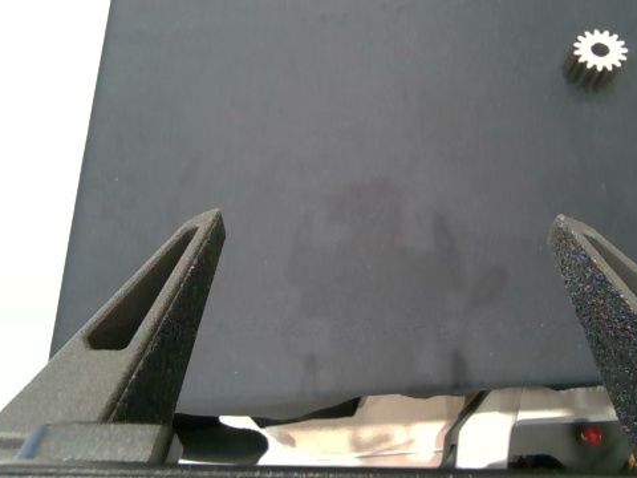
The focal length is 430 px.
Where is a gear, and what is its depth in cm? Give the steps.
Pixel: (597, 55)
Opposite edges: (573, 48), (617, 69)
Span in the image = sqrt((617 - 573)^2 + (69 - 48)^2) = 49 px
Actual span: about 3.9 cm
Distance = focal length * actual span / span in the image = 430 * 3.9 / 49 = 34.2 cm
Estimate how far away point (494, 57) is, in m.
0.388
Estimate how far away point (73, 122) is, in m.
0.416
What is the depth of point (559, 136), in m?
0.358
